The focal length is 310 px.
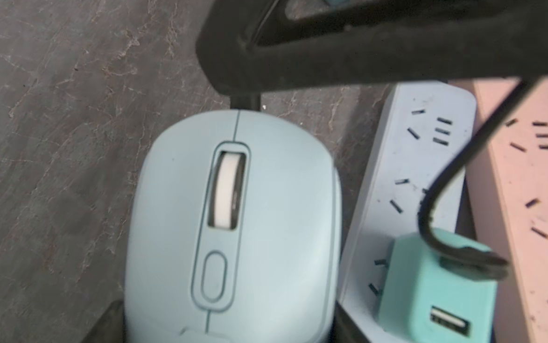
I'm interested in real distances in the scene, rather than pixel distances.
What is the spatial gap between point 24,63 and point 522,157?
347 mm

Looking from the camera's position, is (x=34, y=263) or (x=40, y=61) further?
(x=40, y=61)

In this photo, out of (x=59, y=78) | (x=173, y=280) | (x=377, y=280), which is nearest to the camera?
(x=173, y=280)

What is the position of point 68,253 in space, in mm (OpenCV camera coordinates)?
(-134, 50, 192)

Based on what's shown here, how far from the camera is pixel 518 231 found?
18.5cm

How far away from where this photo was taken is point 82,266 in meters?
0.191

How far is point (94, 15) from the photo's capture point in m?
0.238

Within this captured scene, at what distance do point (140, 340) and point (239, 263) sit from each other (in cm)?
3.2

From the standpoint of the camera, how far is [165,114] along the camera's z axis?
0.219 meters

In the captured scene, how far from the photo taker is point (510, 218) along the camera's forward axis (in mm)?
186

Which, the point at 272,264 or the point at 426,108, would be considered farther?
the point at 426,108

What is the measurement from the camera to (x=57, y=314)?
18.4 cm

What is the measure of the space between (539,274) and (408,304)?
0.088m

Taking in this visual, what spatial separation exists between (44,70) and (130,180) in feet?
0.398

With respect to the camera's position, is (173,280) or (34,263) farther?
(34,263)

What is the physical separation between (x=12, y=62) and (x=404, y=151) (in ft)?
0.983

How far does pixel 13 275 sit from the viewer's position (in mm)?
187

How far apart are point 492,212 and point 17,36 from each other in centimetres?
35.9

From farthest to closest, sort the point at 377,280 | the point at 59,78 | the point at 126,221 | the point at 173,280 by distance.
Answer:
1. the point at 59,78
2. the point at 126,221
3. the point at 377,280
4. the point at 173,280

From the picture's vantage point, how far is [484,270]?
0.386ft

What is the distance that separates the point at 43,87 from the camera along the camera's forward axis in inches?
8.63

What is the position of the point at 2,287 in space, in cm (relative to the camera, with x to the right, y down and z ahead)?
(-17.5, 7.0, 18.4)

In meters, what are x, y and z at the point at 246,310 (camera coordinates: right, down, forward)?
(-0.007, 0.029, 0.075)
